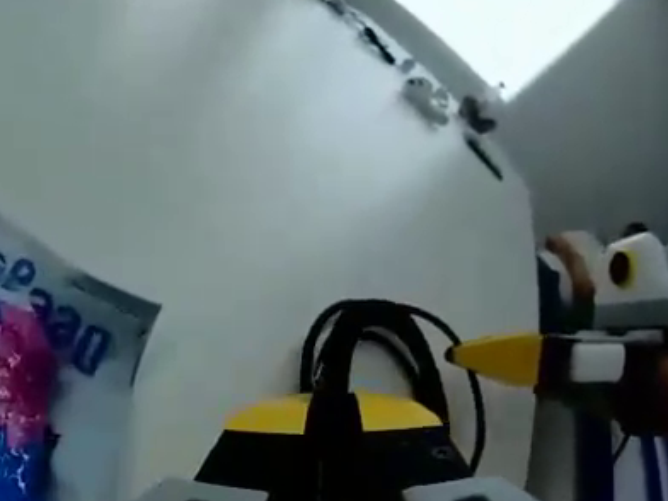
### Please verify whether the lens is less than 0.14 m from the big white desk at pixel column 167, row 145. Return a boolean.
False

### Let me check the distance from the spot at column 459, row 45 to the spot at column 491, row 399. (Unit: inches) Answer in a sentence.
The direct distance between the spot at column 459, row 45 and the spot at column 491, row 399 works out to 87.0 in.

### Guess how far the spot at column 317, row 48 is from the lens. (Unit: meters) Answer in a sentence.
From where the picture was taken, the spot at column 317, row 48 is about 0.493 m away.

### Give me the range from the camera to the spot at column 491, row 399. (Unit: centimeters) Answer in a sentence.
Looking through the camera, the spot at column 491, row 399 is about 24.2 cm away.

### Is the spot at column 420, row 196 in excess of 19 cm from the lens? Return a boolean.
True

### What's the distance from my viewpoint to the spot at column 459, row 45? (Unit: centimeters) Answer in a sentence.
In this image, the depth of the spot at column 459, row 45 is roughly 185.8 cm.

